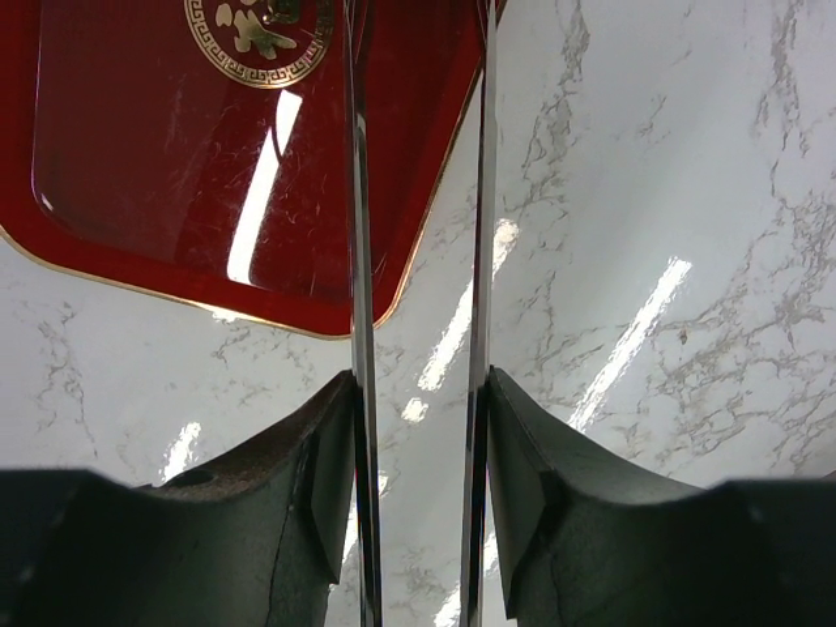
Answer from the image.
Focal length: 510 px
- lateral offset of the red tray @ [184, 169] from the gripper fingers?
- 100mm to the left, more or less.
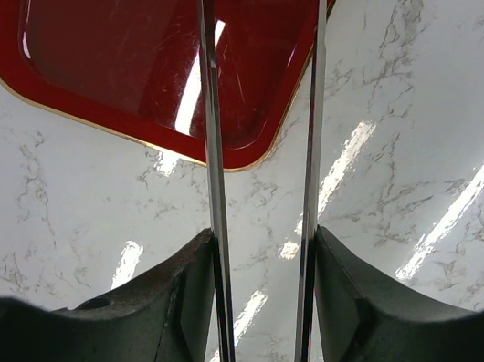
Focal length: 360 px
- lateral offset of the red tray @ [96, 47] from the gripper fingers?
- 97mm to the left, more or less.
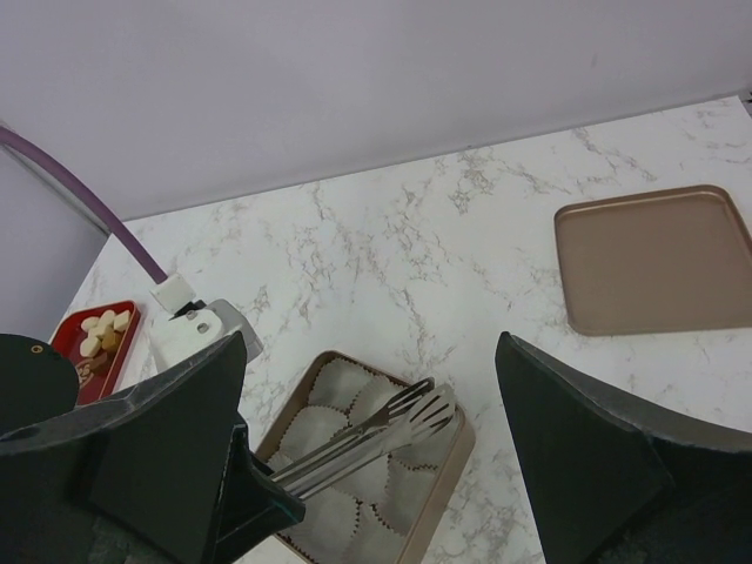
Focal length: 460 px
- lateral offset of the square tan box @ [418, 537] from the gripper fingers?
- 41mm to the right, more or less.
